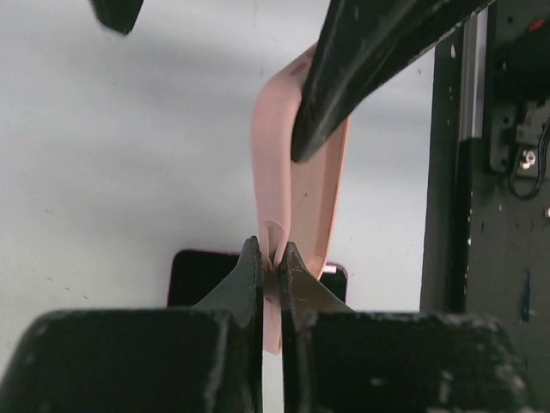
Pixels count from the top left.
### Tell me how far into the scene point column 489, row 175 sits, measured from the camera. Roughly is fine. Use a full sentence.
The picture puts point column 489, row 175 at a depth of 31 centimetres.

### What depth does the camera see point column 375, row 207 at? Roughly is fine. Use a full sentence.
Looking through the camera, point column 375, row 207 is about 30 centimetres away.

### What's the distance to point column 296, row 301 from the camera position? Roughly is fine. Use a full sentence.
The z-distance from the camera to point column 296, row 301 is 8 centimetres.

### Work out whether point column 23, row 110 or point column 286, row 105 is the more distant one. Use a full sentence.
Between point column 23, row 110 and point column 286, row 105, the more distant from the lens is point column 23, row 110.

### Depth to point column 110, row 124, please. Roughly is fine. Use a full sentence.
From where the picture was taken, point column 110, row 124 is about 28 centimetres away.

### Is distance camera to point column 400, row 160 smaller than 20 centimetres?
no

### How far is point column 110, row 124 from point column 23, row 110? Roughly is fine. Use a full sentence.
distance from point column 110, row 124 to point column 23, row 110 is roughly 7 centimetres

